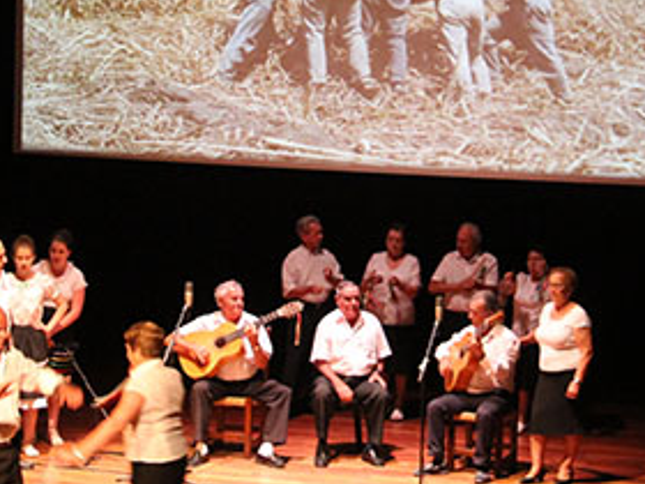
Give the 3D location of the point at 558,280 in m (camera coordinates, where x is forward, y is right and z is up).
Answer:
(9.02, 1.37, -0.22)

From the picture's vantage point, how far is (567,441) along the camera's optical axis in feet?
30.7

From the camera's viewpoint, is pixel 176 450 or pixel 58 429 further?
pixel 58 429

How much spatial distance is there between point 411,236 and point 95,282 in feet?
8.89

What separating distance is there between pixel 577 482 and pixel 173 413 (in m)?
3.63

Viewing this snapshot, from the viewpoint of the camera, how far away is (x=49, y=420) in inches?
386

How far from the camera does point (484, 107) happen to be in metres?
10.8

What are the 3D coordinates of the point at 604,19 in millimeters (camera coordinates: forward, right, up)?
(10560, 1926, 1517)

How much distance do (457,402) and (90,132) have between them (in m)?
3.83

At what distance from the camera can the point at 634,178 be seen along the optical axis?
34.6 ft

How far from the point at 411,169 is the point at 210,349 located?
2201 millimetres

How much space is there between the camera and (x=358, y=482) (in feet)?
30.1

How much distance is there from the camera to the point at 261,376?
9875 millimetres

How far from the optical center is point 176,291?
12681mm

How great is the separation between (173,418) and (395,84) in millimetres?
4963

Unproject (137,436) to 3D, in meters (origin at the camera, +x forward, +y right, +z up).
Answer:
(6.43, -0.77, -0.80)

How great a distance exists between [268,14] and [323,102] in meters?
0.75

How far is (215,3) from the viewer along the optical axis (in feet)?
36.8

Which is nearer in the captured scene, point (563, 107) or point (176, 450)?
point (176, 450)

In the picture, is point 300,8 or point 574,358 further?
point 300,8

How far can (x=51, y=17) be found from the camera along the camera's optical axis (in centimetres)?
1162

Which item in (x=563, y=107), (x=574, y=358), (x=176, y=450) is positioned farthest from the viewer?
(x=563, y=107)

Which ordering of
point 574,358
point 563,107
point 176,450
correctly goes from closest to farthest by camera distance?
point 176,450, point 574,358, point 563,107
